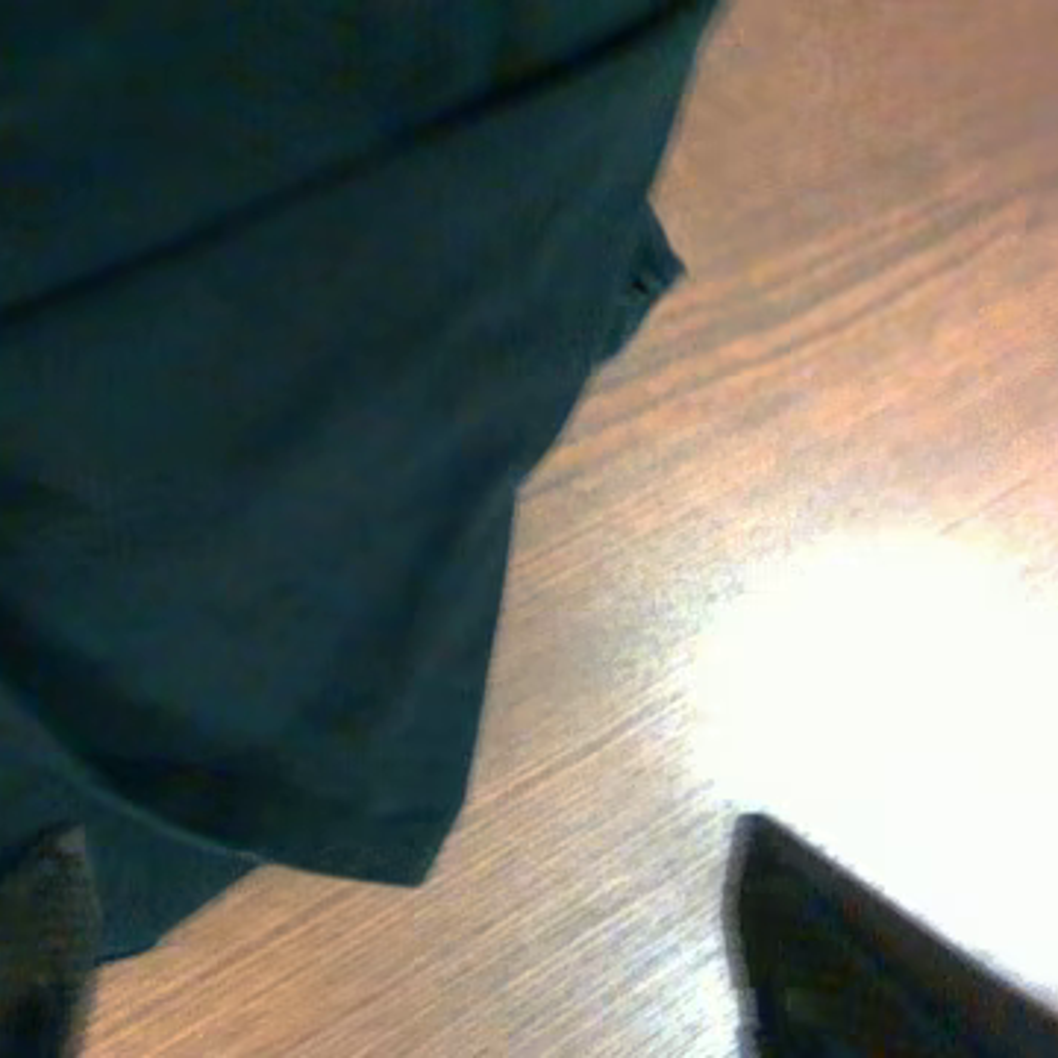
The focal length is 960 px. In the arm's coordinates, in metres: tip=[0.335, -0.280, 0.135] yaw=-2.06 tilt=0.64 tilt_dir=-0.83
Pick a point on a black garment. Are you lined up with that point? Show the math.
Black garment: pixel (286, 230)
Where the gripper would land if it went straight down: (281, 758)
Error right in the image ≈ -0.007 m
Error up in the image ≈ 0.100 m
Image right, in the arm's axes = (cos(yaw), sin(yaw)) = (cos(-2.06), sin(-2.06)) = (-0.470, -0.883)
Image up, in the arm's axes = (-sin(yaw), cos(yaw)) = (0.883, -0.470)
Move = error right * image right + error up * image up = -0.007 * (-0.470, -0.883) + 0.100 * (0.883, -0.470) = (0.092, -0.041) m
Target = tip + move = (0.335, -0.280) + (0.092, -0.041) = (0.427, -0.321) m
Distance to move = sqrt(0.092^2 + (-0.041)^2) = 0.101 m
Lined up (within 0.02 m)? 0.101 >= 0.02, so no
